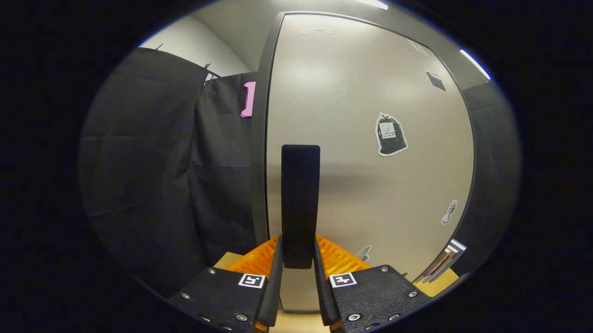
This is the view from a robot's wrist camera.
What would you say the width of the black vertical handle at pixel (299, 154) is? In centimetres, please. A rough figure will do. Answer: Just about 3 cm.
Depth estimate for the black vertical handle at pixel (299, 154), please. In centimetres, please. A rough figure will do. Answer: It's roughly 11 cm from the lens.
